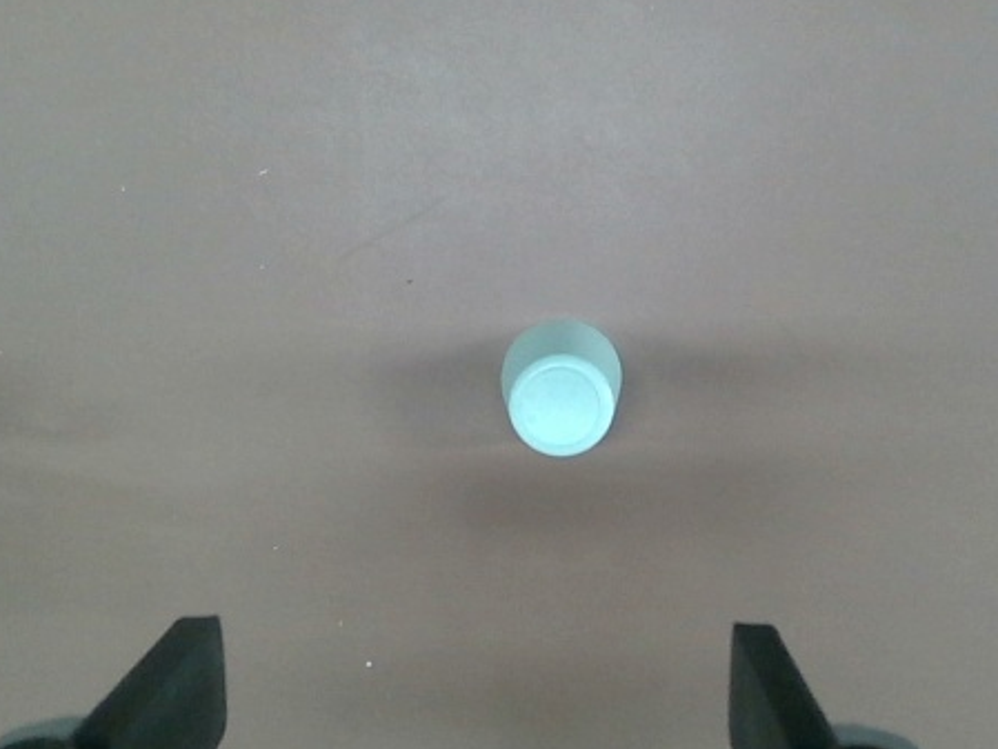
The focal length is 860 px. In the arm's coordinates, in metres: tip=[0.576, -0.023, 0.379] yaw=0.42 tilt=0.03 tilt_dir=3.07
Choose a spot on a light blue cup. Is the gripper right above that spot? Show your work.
Light blue cup: at (561, 365)
Going straight down, the gripper lands at: (531, 386)
Gap right in the image: about 0.016 m
Gap up in the image: about 0.011 m
Image right, in the arm's axes = (cos(yaw), sin(yaw)) = (cos(0.42), sin(0.42)) = (0.913, 0.408)
Image up, in the arm's axes = (-sin(yaw), cos(yaw)) = (-0.408, 0.913)
Move = gap right * image right + gap up * image up = 0.016 * (0.913, 0.408) + 0.011 * (-0.408, 0.913) = (0.010, 0.017) m
New position = tip + move = (0.576, -0.023) + (0.010, 0.017) = (0.586, -0.006) m
Length of the move = sqrt(0.010^2 + 0.017^2) = 0.01972 m
Lined up (within 0.02 m)? 0.01972 < 0.02, so yes
